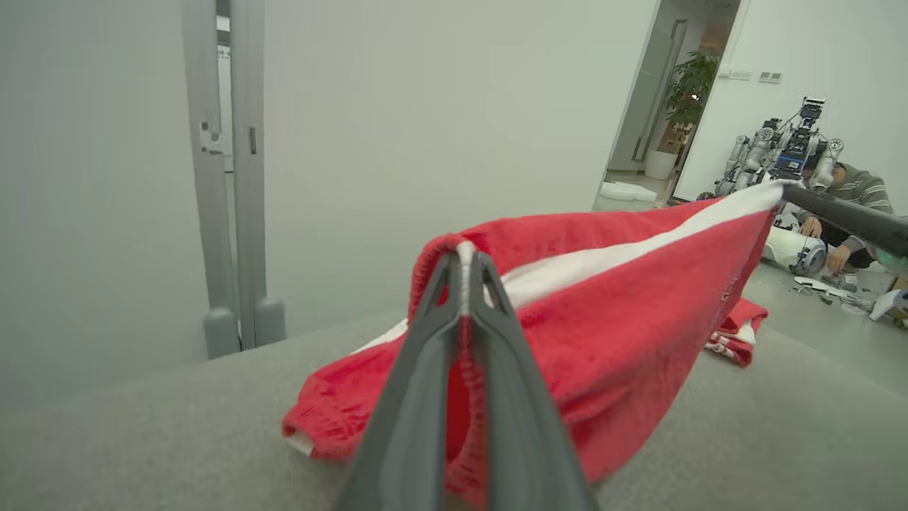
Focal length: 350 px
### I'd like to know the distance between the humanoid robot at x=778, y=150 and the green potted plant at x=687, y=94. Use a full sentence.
The distance of the humanoid robot at x=778, y=150 from the green potted plant at x=687, y=94 is about 2078mm.

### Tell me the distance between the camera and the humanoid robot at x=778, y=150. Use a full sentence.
The distance from the camera to the humanoid robot at x=778, y=150 is 1924mm.

